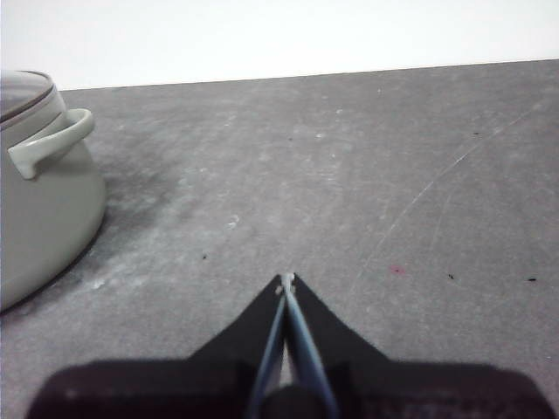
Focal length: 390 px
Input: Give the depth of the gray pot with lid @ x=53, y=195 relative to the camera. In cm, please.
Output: 30.2 cm
